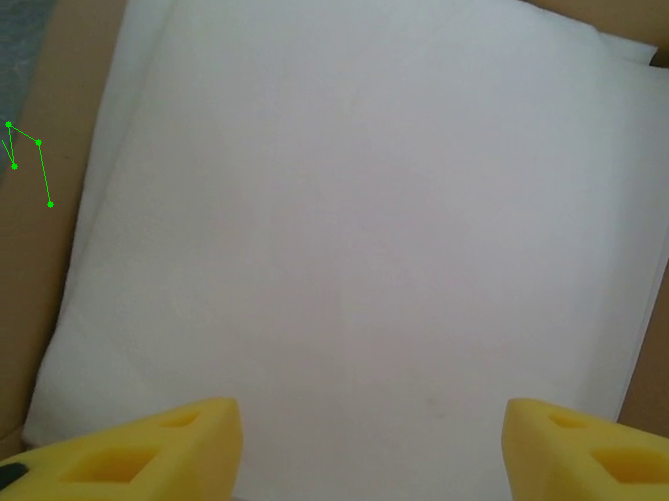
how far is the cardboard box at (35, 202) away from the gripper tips That's about 96 mm.
